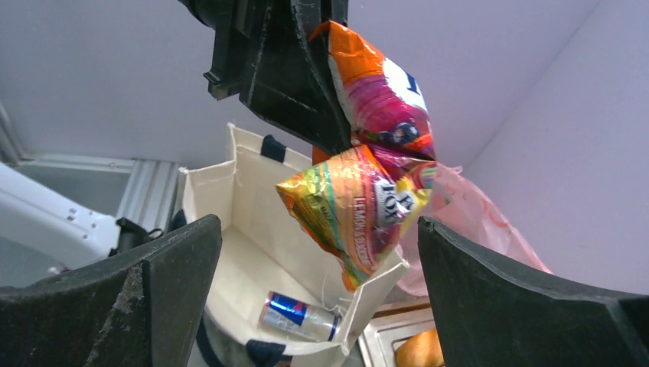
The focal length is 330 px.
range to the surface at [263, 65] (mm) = 197
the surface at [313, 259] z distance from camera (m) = 0.594
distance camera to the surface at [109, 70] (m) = 0.557
